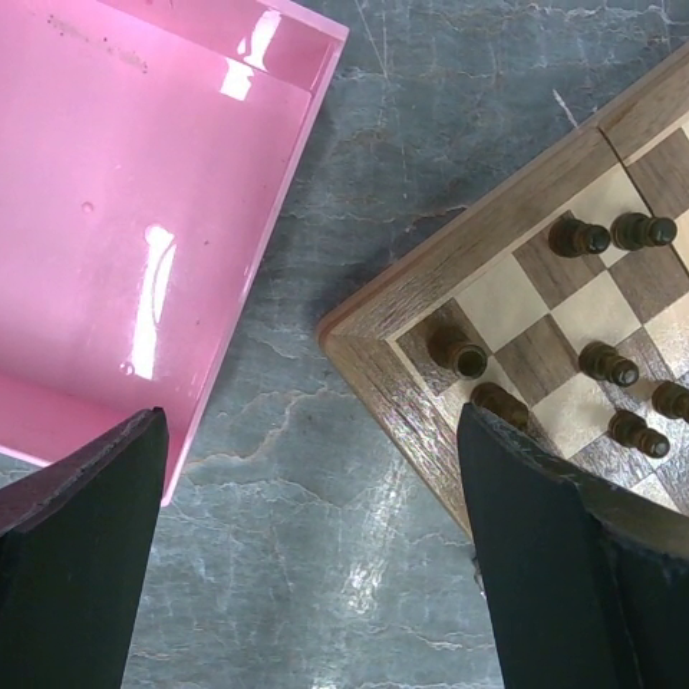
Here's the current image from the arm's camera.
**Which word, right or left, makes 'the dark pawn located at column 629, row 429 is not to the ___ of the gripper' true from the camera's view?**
left

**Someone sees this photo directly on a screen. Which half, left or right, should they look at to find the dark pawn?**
right

